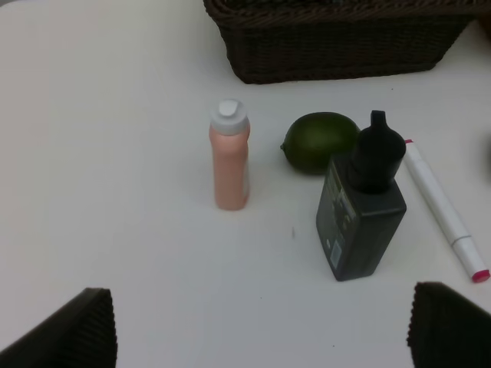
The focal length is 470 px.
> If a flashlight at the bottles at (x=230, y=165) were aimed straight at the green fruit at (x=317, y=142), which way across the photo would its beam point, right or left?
right
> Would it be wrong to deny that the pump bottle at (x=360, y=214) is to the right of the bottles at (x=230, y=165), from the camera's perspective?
yes
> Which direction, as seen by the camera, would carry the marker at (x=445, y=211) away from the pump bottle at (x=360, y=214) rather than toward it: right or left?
right
